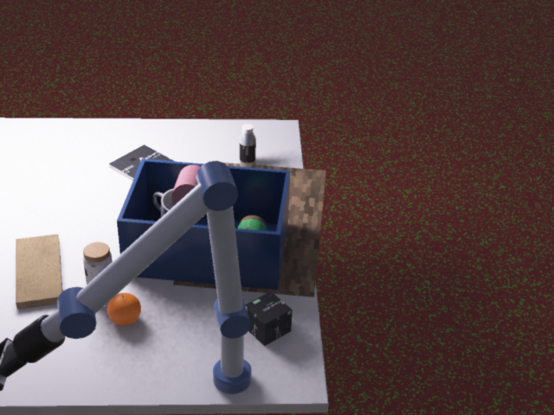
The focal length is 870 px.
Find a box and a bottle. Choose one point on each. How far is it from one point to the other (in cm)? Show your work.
Box: pixel (37, 271), depth ~ 207.9 cm
Bottle: pixel (248, 146), depth ~ 244.9 cm
Difference in the image plane ~ 58.9 cm
Depth difference = 244.9 - 207.9 = 37.0 cm
Distance = sqrt(difference in the image plane**2 + depth difference**2) = sqrt(58.9**2 + 37.0**2) = 69.6 cm
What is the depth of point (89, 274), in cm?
197.8
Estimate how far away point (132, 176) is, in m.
2.42
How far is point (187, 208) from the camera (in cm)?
150.9
